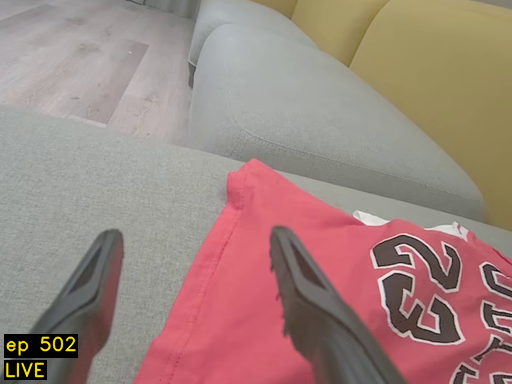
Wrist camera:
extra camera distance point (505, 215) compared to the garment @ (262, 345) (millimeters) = 612
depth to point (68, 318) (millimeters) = 69
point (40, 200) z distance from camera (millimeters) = 276
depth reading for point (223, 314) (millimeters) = 241
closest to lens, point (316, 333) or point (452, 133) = point (316, 333)
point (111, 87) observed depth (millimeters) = 1537
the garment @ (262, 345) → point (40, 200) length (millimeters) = 198
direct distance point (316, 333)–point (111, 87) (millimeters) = 1653
